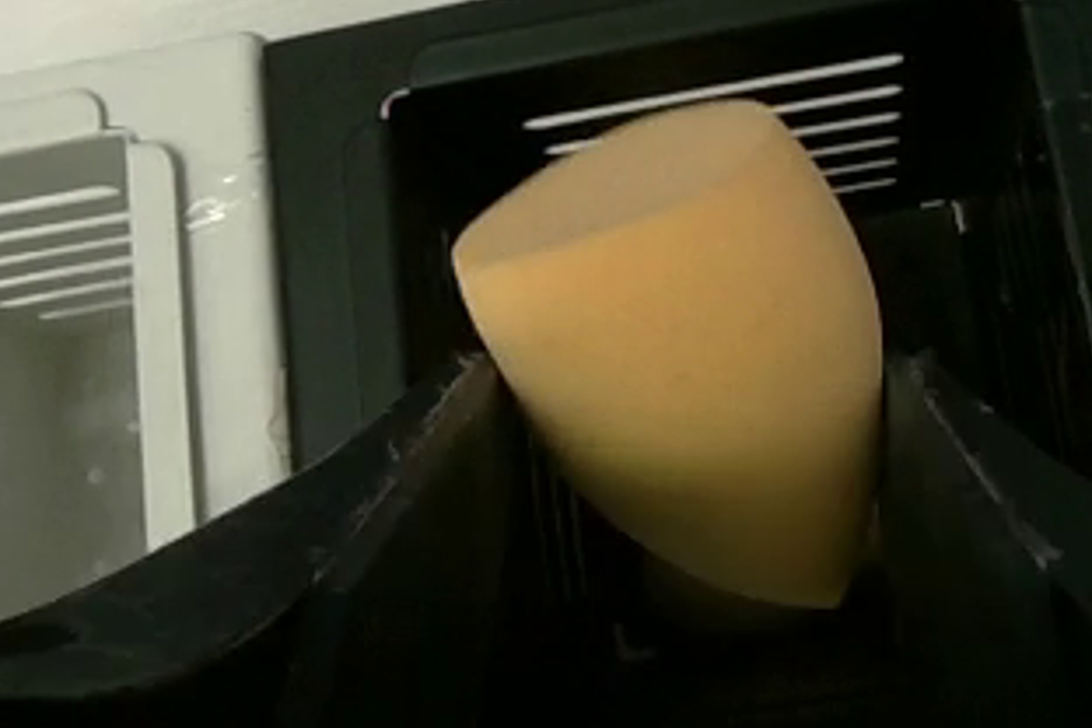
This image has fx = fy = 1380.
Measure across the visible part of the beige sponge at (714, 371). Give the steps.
True span ≈ 3.7 cm
Edges: (557, 464), (871, 280)
Span in pixels = √((871 - 557)² + (464 - 280)²) = 364 px
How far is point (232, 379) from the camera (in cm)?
15.9
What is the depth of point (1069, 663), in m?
0.072
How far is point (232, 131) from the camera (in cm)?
16.7
